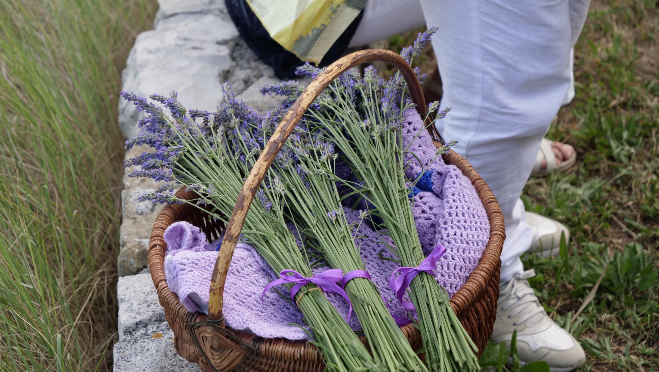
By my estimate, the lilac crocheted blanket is 0.824 meters from the camera.
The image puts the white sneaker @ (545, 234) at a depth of 1.333 meters.
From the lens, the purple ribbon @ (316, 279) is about 0.793 meters away.
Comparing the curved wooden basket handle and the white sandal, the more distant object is the white sandal.
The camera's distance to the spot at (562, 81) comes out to 1.053 meters.
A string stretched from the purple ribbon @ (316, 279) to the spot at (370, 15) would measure 0.633 meters.
